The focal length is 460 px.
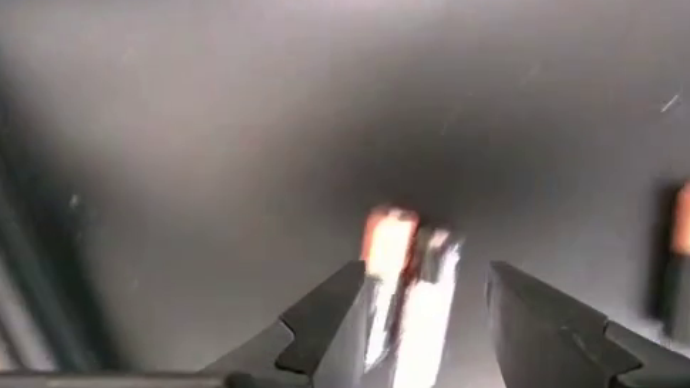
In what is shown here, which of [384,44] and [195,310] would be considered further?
[195,310]

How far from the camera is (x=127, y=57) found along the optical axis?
151 mm

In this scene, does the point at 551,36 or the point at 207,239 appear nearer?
the point at 551,36

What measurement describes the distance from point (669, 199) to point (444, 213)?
71mm

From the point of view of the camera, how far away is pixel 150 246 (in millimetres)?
170

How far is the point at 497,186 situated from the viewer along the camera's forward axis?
14.5 centimetres

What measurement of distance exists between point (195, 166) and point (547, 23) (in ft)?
0.39

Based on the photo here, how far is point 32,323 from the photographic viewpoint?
0.17m

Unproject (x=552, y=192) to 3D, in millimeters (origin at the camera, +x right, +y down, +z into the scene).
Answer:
(67, 0, 143)

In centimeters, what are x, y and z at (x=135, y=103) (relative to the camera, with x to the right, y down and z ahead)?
(-6.7, -2.9, 15.5)

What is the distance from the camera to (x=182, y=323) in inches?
7.01

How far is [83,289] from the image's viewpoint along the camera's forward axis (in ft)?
0.59

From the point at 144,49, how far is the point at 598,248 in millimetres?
159

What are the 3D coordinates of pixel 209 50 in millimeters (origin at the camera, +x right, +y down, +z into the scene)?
(-41, -44, 147)

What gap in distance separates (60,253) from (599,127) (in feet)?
0.62

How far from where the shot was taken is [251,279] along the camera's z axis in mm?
166

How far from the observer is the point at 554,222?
14.5 centimetres

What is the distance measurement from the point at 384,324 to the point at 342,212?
0.139 ft

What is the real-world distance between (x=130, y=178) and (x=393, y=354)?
0.363 feet

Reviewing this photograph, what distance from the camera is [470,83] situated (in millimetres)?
139
